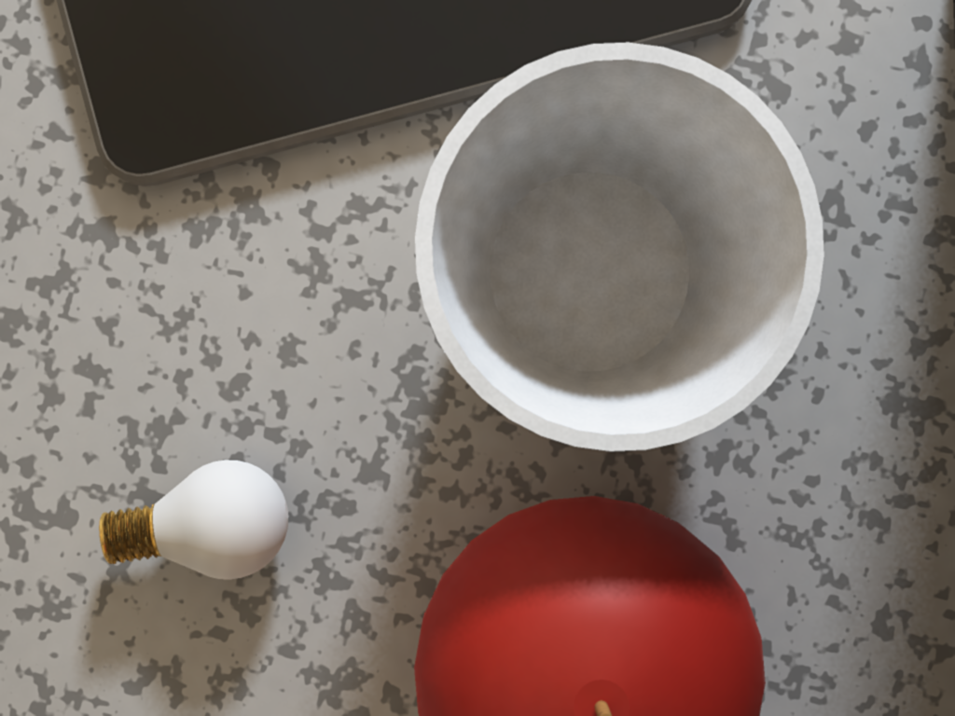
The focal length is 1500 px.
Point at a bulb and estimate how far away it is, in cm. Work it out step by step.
Position in the image: (205, 523)
Opposite edges: (175, 487), (218, 578)
Size in pixels = √((218 − 175)² + (578 − 487)²) = 101 px
Actual size ≈ 2.2 cm
Depth = focal length × actual size / size in pixels = 1500 × 2.2 / 101 = 32.7 cm
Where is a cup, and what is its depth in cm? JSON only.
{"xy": [619, 246], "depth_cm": 33.9}
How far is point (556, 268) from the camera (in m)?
0.339
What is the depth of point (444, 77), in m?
0.335
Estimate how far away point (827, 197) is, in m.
0.343
